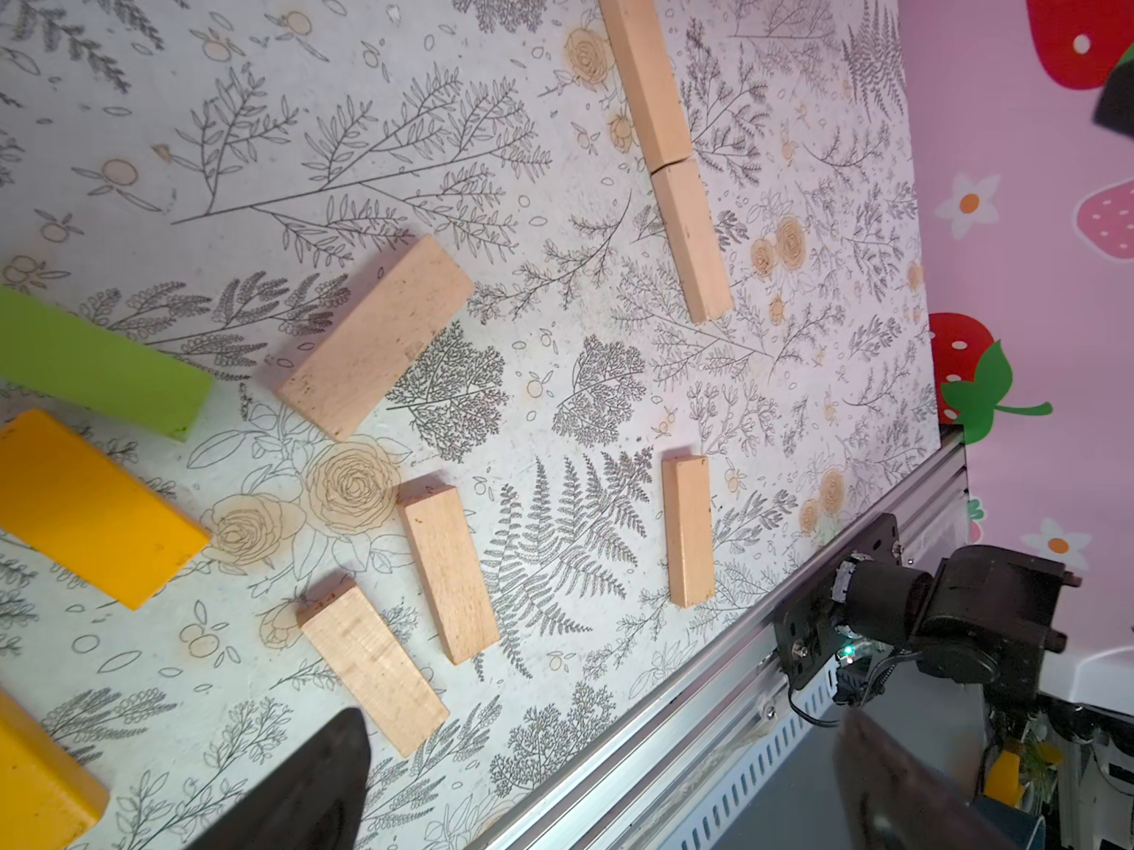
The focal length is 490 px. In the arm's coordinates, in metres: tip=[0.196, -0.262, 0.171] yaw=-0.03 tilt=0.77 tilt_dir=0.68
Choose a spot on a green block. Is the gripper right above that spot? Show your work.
Green block: pixel (82, 377)
Spot straight below the gripper: (394, 568)
Gap right in the image ≈ -0.097 m
Gap up in the image ≈ 0.072 m
Image right, in the arm's axes = (cos(yaw), sin(yaw)) = (cos(-0.03), sin(-0.03)) = (1.000, -0.030)
Image up, in the arm's axes = (-sin(yaw), cos(yaw)) = (0.030, 1.000)
Move = gap right × image right + gap up × image up = -0.097 × (1.000, -0.030) + 0.072 × (0.030, 1.000) = (-0.095, 0.075) m
Goal = tip + move = (0.196, -0.262) + (-0.095, 0.075) = (0.101, -0.187) m
Length of the move = √((-0.095)² + 0.075²) = 0.121 m
Lined up (within 0.02 m)? 0.121 ≥ 0.02, so no
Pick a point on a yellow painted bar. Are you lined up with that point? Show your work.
Yellow painted bar: pixel (37, 481)
Spot straight below the gripper: (394, 568)
Gap right in the image ≈ -0.106 m
Gap up in the image ≈ 0.042 m
Image right, in the arm's axes = (cos(yaw), sin(yaw)) = (cos(-0.03), sin(-0.03)) = (1.000, -0.030)
Image up, in the arm's axes = (-sin(yaw), cos(yaw)) = (0.030, 1.000)
Move = gap right × image right + gap up × image up = -0.106 × (1.000, -0.030) + 0.042 × (0.030, 1.000) = (-0.105, 0.045) m
Goal = tip + move = (0.196, -0.262) + (-0.105, 0.045) = (0.091, -0.217) m
Length of the move = √((-0.105)² + 0.045²) = 0.114 m
Lined up (within 0.02 m)? 0.114 ≥ 0.02, so no
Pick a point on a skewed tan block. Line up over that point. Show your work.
Skewed tan block: pixel (381, 337)
Spot straight below the gripper: (394, 568)
Gap right in the image ≈ -0.009 m
Gap up in the image ≈ 0.094 m
Image right, in the arm's axes = (cos(yaw), sin(yaw)) = (cos(-0.03), sin(-0.03)) = (1.000, -0.030)
Image up, in the arm's axes = (-sin(yaw), cos(yaw)) = (0.030, 1.000)
Move = gap right × image right + gap up × image up = -0.009 × (1.000, -0.030) + 0.094 × (0.030, 1.000) = (-0.006, 0.094) m
Goal = tip + move = (0.196, -0.262) + (-0.006, 0.094) = (0.190, -0.168) m
Length of the move = √((-0.006)² + 0.094²) = 0.094 m
Lined up already (within 0.02 m)? 0.094 ≥ 0.02, so no
